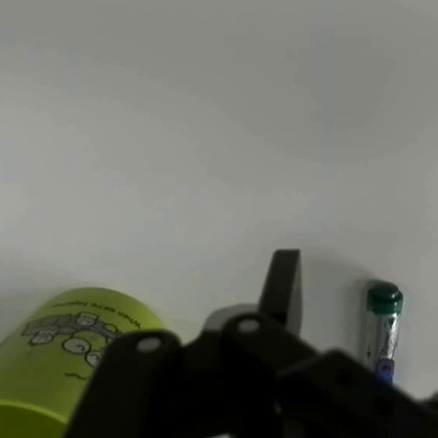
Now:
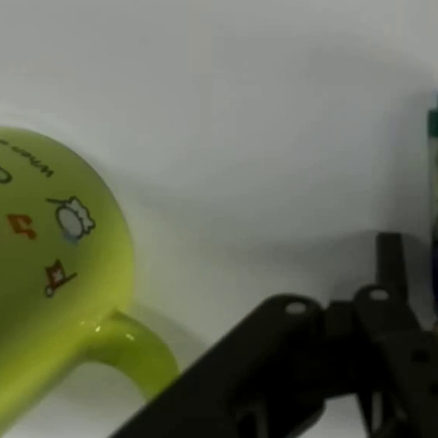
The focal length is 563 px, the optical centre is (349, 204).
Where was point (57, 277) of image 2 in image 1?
hidden
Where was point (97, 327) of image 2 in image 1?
hidden
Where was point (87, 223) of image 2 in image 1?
hidden
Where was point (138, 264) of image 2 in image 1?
hidden
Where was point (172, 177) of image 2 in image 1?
[199, 315]
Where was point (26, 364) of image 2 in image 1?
hidden
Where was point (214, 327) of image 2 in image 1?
hidden
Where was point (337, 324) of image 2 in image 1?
on the gripper
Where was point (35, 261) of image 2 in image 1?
hidden
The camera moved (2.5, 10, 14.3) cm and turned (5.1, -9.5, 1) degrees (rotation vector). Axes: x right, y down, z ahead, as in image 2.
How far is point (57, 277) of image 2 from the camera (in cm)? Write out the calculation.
In image 1: hidden, so can't triangulate
Depth by eye ≈ 14.3 cm
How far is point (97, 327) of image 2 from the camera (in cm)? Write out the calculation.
In image 1: hidden, so can't triangulate
Depth by eye ≈ 16.4 cm
